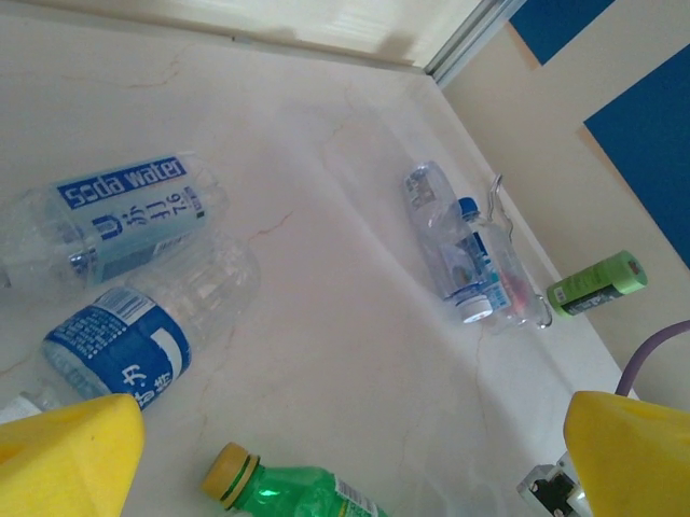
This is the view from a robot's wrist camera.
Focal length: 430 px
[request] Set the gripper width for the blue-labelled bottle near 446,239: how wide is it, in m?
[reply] 0.057 m
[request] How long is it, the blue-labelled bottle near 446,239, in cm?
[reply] 18.2 cm
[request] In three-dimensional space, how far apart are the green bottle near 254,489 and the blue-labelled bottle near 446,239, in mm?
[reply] 318 mm
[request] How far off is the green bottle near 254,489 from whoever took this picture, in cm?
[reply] 23.7 cm
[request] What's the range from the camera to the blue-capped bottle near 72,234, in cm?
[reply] 22.9 cm
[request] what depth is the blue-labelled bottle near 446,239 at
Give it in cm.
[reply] 46.5 cm
